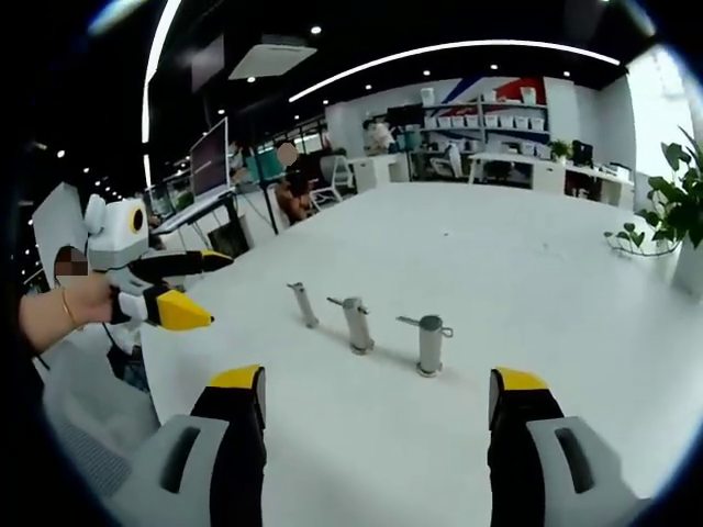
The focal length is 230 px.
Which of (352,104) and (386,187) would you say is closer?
(386,187)

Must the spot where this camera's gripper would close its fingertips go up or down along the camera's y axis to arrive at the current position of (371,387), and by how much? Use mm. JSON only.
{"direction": "down", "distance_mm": 52}

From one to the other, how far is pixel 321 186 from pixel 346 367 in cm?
245.9

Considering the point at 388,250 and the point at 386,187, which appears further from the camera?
the point at 386,187

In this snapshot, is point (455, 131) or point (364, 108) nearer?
point (455, 131)

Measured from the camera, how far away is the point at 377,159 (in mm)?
3432

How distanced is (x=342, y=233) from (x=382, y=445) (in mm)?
495

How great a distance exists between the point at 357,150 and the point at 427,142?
5.819 ft

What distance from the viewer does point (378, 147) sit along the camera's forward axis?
446.0 centimetres

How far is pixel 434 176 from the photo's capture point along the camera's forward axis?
420.4cm

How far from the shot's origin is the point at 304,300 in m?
0.272

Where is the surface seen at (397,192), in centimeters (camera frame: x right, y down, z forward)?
(12.5, -30.6, 90.5)

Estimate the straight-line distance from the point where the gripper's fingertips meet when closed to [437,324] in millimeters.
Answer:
77

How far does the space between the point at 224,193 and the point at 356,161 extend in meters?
3.360

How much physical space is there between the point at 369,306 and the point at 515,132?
5351mm

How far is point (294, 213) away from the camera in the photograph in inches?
87.18

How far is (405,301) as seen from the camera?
0.311 m

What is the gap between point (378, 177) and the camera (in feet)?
11.463

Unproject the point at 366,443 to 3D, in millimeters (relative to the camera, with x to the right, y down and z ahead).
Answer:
(0, 144, 153)

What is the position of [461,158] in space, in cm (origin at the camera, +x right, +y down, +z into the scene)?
(200.5, -230.4, 422.0)

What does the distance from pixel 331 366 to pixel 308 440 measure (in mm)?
89

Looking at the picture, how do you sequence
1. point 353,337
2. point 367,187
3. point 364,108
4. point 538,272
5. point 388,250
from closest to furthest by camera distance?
point 353,337
point 538,272
point 388,250
point 367,187
point 364,108

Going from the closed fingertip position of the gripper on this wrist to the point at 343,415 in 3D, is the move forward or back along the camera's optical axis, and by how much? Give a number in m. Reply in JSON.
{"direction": "forward", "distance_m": 0.054}

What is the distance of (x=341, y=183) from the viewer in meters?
3.643

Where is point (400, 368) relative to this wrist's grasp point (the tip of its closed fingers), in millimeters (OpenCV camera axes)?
(30, 39, 93)

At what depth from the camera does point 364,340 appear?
0.236 meters

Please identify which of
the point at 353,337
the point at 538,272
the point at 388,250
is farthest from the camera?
the point at 388,250
